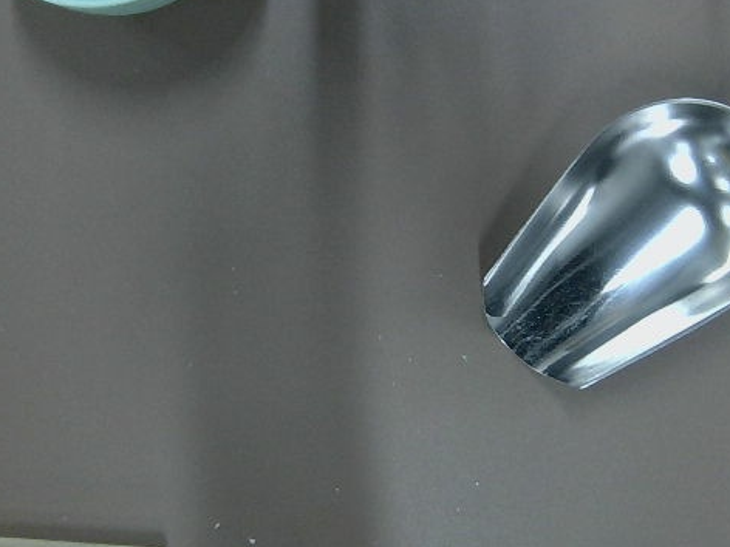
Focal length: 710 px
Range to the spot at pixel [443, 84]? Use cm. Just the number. 35.9
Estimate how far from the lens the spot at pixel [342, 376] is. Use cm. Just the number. 36.5
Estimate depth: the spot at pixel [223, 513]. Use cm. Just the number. 37.2
